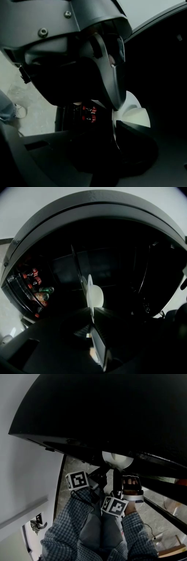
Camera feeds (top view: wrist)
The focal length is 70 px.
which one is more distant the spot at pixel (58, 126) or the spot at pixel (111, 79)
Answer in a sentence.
The spot at pixel (58, 126) is farther.

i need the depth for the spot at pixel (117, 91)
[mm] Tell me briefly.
Looks like 93 mm.

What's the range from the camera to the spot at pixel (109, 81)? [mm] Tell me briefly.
Depth: 88 mm.

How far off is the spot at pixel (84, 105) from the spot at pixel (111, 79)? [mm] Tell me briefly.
Just about 451 mm.

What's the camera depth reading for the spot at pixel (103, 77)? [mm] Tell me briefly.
Close to 88 mm.

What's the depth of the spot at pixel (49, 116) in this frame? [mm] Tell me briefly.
Roughly 609 mm from the viewpoint.

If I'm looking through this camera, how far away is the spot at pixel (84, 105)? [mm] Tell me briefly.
Around 517 mm.

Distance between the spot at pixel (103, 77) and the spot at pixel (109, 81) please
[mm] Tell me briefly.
Around 9 mm.

